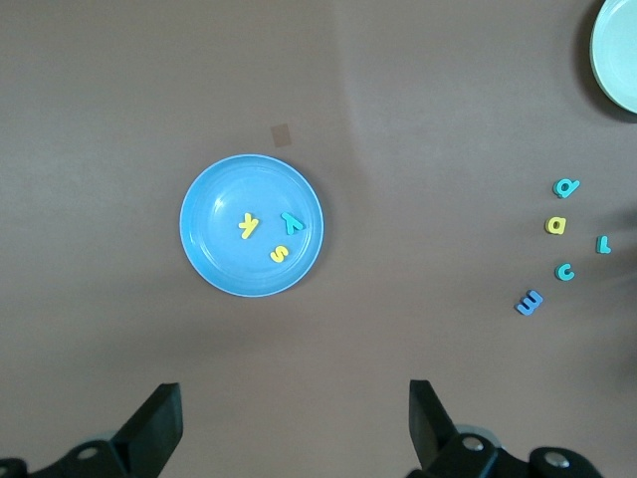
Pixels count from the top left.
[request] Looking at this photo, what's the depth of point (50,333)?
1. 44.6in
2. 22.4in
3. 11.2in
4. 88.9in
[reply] 2.
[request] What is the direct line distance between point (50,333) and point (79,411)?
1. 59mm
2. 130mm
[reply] 2.
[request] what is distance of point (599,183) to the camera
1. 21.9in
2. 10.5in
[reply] 1.
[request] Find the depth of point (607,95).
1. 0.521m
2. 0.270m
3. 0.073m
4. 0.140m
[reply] 1.
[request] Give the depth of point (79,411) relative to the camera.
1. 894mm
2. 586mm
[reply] 2.
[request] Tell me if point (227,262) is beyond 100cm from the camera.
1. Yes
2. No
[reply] 2.
